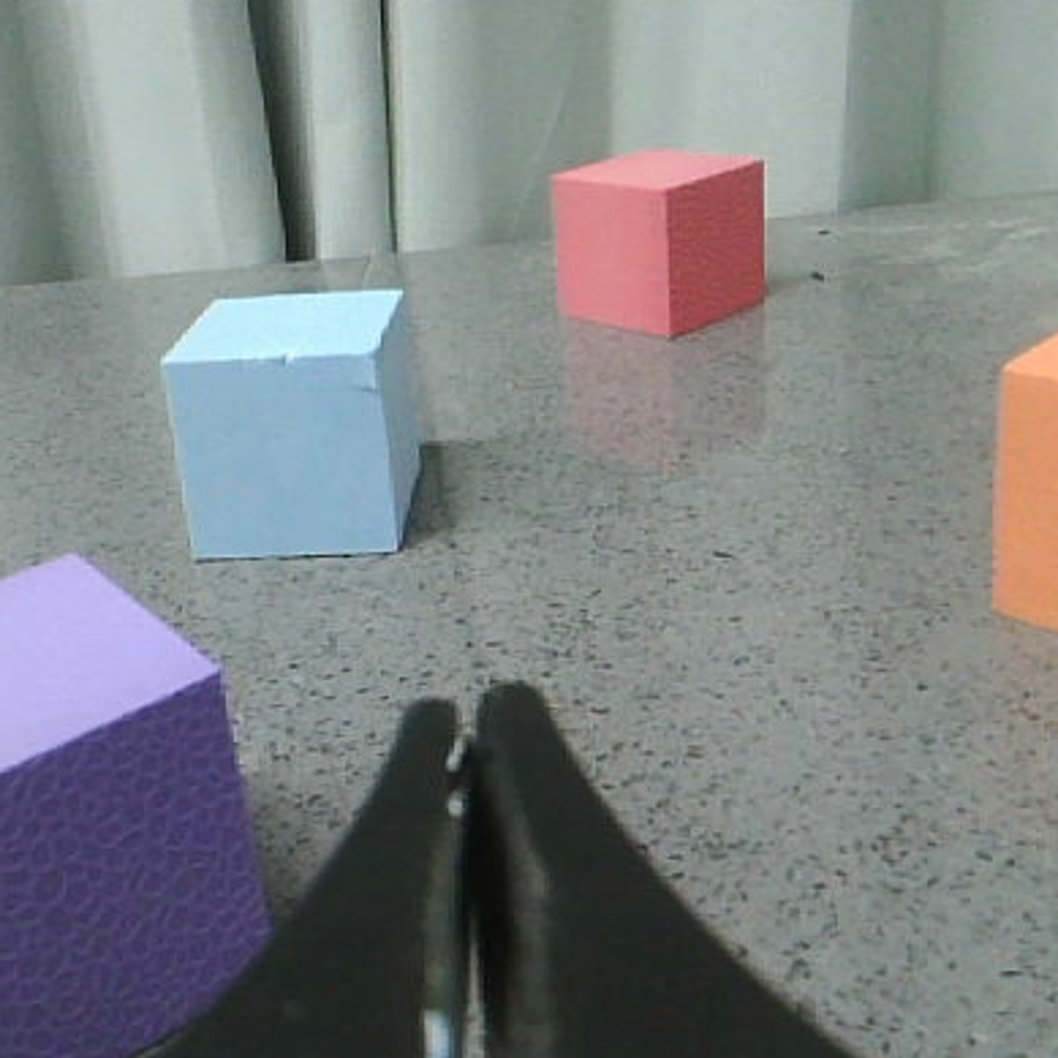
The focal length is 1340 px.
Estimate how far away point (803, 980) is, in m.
0.22
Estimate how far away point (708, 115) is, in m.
0.70
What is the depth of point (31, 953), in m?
0.20
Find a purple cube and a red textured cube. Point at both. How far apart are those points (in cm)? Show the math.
Purple cube: at (1, 773), depth: about 19.5 cm
Red textured cube: at (662, 229), depth: about 51.4 cm
Gap in the image plane: about 19.1 cm
Depth gap = 51.4 - 19.5 = 31.9 cm
Straight-line distance = sqrt(gap in the image plane^2 + depth gap^2) = sqrt(19.1^2 + 31.9^2) = 37.2 cm
